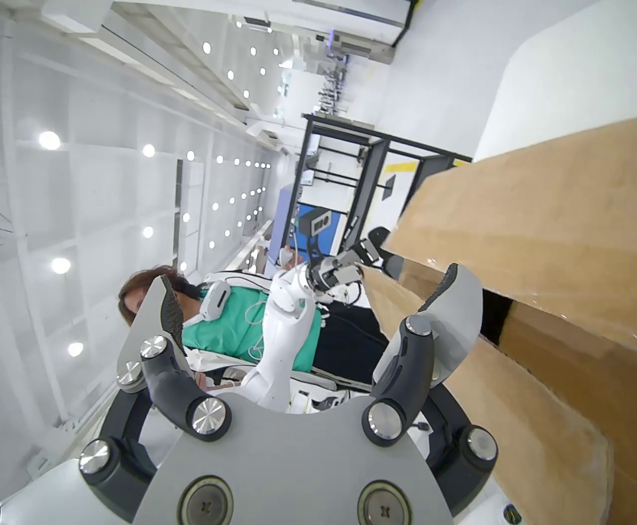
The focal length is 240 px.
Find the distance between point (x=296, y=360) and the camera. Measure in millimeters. ~849 millimeters
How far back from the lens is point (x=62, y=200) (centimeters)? ~241.3 centimeters
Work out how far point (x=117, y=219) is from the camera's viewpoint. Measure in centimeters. ~315.2 centimeters
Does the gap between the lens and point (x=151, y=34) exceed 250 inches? no
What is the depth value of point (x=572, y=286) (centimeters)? ~12.5 centimeters
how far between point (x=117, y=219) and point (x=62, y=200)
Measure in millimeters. ~747 millimeters
